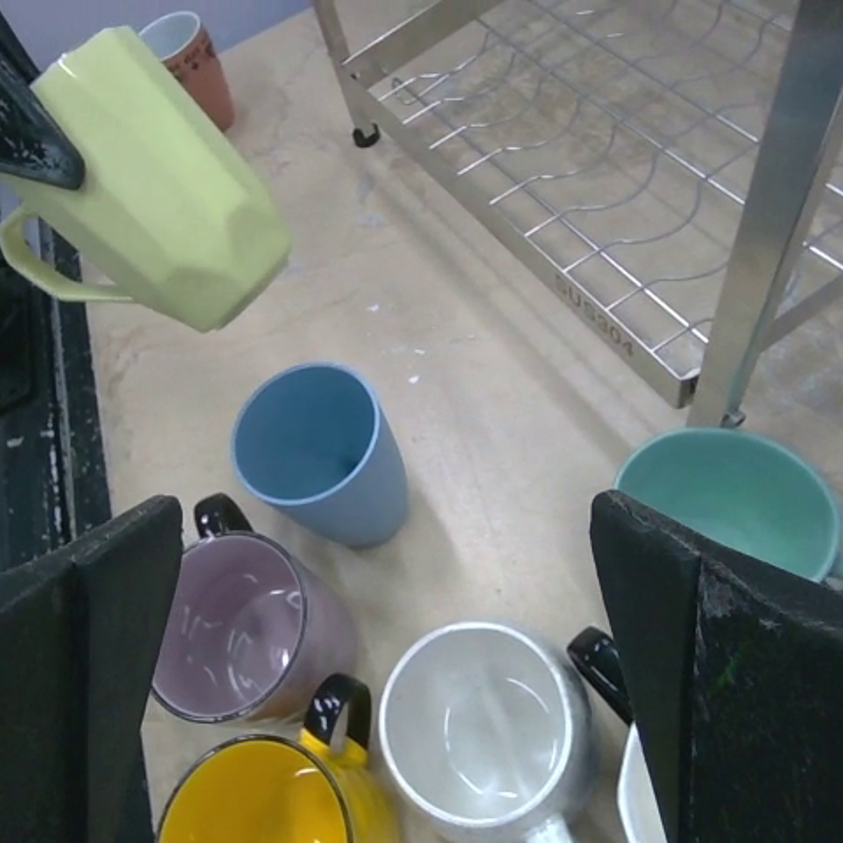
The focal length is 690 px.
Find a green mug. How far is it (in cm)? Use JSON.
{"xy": [731, 483], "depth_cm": 34.0}
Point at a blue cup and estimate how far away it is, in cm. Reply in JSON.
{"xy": [313, 448], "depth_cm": 40.5}
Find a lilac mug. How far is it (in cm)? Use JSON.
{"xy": [259, 631], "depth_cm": 39.7}
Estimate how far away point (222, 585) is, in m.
0.369
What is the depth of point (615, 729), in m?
0.333
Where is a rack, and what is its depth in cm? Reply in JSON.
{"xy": [699, 165], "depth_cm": 47.5}
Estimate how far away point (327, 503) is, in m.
0.323
